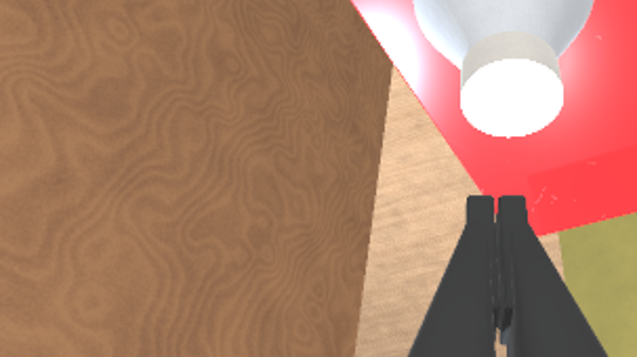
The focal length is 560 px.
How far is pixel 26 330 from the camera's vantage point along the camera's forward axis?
0.331 meters

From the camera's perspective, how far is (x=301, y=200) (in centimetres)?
55.2

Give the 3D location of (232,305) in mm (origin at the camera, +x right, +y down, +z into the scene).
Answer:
(-59, 95, 445)

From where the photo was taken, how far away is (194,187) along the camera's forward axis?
44.9cm

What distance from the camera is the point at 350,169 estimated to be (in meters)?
0.644

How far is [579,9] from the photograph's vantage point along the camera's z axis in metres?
0.169

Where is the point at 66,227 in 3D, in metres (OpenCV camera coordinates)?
(-0.137, 0.028, 0.363)

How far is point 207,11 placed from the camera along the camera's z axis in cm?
52.0

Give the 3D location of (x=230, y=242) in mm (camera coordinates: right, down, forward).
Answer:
(-63, 49, 462)

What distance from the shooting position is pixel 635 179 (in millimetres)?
405

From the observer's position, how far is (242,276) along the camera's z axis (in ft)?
1.517

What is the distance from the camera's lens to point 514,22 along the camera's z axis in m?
0.156
